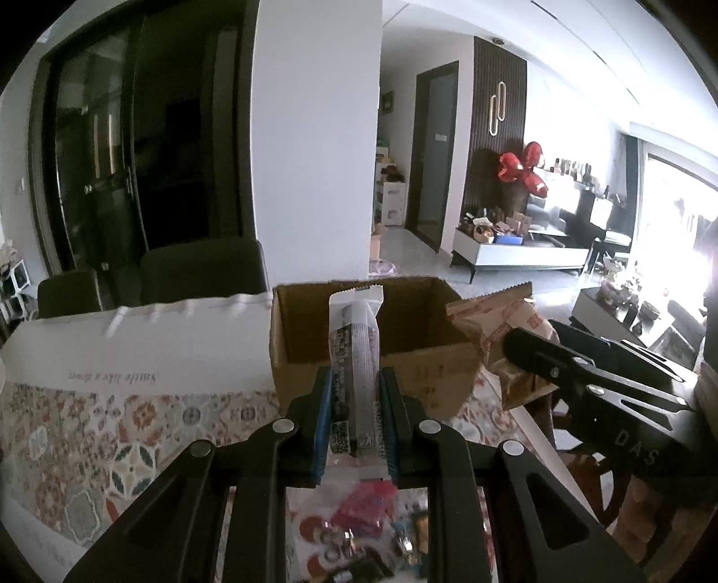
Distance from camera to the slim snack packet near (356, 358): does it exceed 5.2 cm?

yep

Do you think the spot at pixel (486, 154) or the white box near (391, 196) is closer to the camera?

the spot at pixel (486, 154)

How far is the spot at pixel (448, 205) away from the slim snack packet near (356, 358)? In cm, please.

around 271 cm

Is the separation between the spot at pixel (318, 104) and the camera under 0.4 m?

nope

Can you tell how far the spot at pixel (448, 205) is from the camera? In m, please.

around 2.47 m

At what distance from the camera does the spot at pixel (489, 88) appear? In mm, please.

around 1628 mm

